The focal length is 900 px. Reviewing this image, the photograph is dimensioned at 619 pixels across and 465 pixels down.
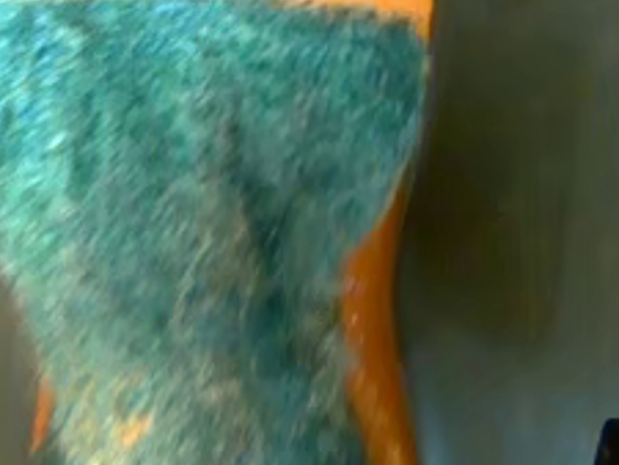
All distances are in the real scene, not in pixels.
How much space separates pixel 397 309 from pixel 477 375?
0.58 inches

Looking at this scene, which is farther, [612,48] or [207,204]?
[612,48]

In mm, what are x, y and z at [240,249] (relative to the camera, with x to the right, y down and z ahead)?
(-7, 1, 86)

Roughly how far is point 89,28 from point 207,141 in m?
0.015

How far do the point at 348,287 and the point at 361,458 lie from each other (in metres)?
0.020

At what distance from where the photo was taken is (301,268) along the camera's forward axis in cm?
8.8

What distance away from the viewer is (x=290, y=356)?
9.2 centimetres

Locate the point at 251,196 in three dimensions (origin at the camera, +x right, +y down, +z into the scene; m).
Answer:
(-0.006, -0.003, 0.084)

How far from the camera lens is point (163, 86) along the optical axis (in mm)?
79

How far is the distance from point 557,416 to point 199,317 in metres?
0.061

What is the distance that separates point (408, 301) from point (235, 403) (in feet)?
0.116

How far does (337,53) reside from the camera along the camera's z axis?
0.261 ft

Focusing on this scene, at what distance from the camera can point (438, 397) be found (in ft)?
0.411

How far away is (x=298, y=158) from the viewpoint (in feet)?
0.272

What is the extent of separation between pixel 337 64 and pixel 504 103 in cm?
3.7

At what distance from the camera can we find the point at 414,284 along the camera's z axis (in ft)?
0.391

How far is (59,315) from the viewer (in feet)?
0.287

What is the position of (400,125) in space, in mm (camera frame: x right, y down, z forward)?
(8, -10, 83)

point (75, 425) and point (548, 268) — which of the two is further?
point (548, 268)

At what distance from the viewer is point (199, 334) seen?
0.292 feet
